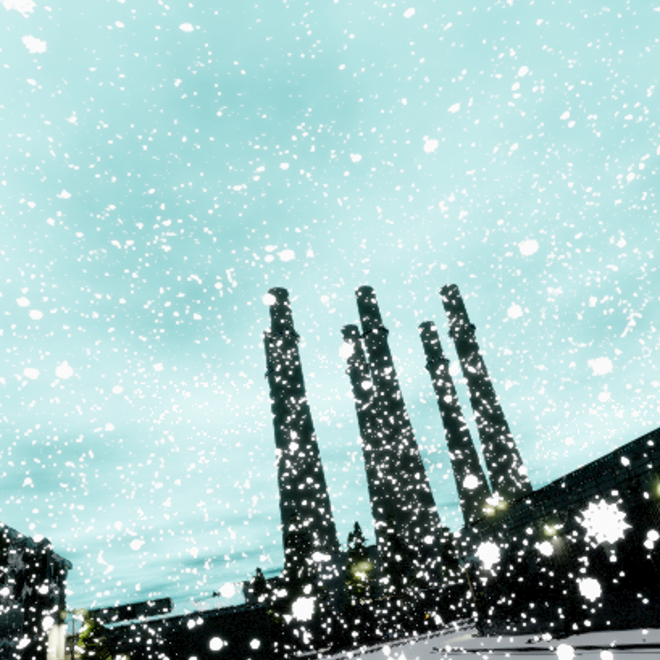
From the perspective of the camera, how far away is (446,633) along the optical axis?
53490mm

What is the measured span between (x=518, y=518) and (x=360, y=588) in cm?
4489

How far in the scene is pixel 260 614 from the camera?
15050 mm

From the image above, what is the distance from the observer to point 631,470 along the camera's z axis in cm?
2334

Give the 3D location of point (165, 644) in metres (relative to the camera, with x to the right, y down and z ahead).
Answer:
(-15.66, 30.24, 46.40)

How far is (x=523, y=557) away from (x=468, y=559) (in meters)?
7.92

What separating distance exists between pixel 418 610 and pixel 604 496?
44.7 meters

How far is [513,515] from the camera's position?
32496 mm

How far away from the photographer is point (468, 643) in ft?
110

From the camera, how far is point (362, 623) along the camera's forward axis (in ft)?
206

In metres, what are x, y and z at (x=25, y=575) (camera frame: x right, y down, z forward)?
(-29.82, 24.32, 48.94)

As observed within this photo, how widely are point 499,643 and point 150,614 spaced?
52.5 m

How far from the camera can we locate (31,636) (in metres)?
48.1

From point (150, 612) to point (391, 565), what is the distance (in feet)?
111

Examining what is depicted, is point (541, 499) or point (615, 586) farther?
point (541, 499)

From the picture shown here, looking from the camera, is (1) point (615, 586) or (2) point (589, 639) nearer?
(2) point (589, 639)

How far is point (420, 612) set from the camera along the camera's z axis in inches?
2382

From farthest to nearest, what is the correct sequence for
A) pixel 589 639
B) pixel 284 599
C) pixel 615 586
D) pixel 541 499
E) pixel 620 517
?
pixel 284 599 > pixel 541 499 > pixel 615 586 > pixel 589 639 > pixel 620 517

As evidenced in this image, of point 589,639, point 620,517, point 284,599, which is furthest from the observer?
point 284,599

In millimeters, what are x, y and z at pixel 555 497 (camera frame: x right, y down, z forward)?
(13182, 9884, 28584)

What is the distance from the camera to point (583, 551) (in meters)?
26.1

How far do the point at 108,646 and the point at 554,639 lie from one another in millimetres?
56420
